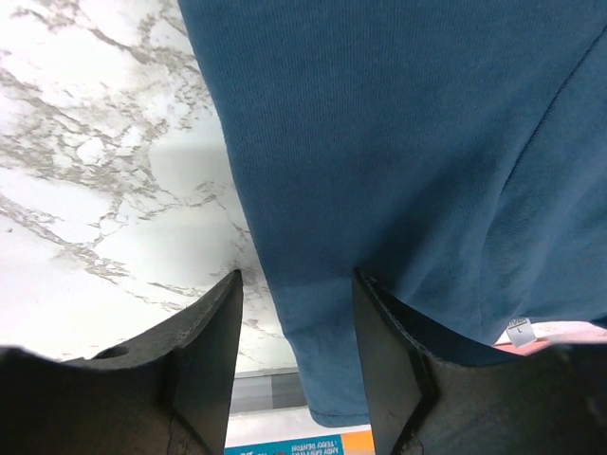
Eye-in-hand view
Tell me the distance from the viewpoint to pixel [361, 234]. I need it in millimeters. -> approx. 126 millimeters
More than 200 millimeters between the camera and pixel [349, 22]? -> no
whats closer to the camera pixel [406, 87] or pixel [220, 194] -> pixel [406, 87]
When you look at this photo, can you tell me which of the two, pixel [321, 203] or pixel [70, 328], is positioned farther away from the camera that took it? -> pixel [70, 328]
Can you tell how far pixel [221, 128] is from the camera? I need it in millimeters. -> approx. 98 millimeters
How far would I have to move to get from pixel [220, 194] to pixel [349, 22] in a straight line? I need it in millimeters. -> approx. 62 millimeters
